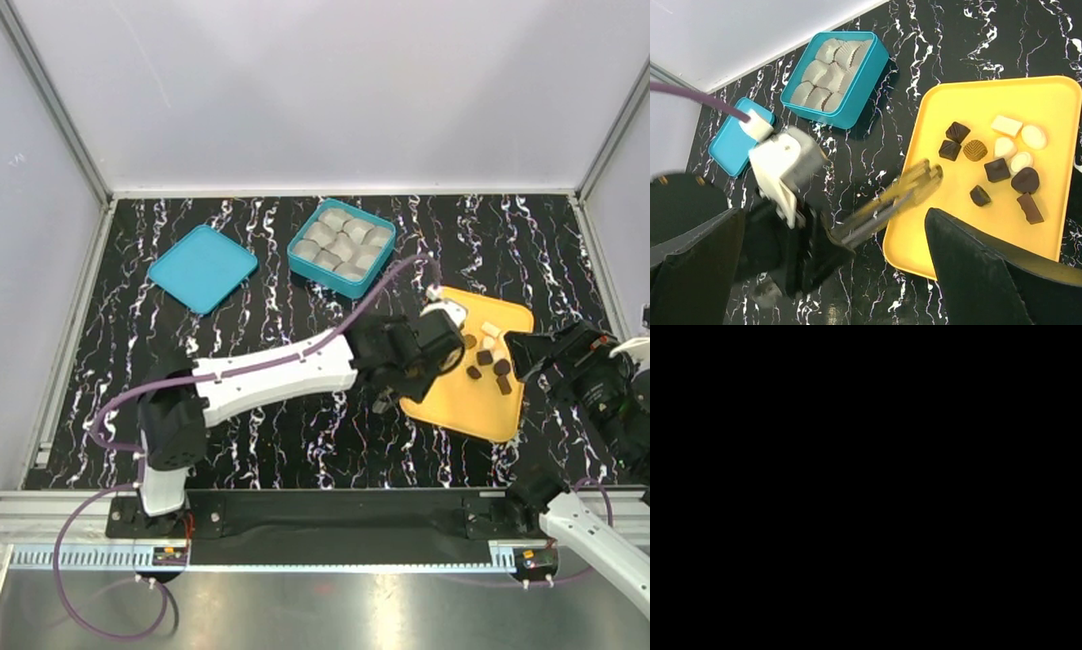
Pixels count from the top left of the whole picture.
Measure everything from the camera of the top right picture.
Operator: In which lateral direction, left or right, does the chocolate located at 996,170 sit relative to the gripper? Reply in plain English.
Robot: Compared with the jaws, the chocolate located at 996,170 is off to the right.
Operator: Estimate how far the smooth yellow tray located at 1054,107 sits to the left or right of the gripper tips. Reply in plain English.
Robot: The TCP must translate sideways to align with the smooth yellow tray located at 1054,107, by 0.295 meters right.
Operator: Camera-to-smooth yellow tray located at 1054,107 range? Reply in plain English.
Robot: The smooth yellow tray located at 1054,107 appears at a camera distance of 0.425 meters.
Operator: What's the range from the camera to the chocolate located at 996,170? Reply in plain English.
Robot: Along the camera's viewing axis, the chocolate located at 996,170 is 0.423 meters out.
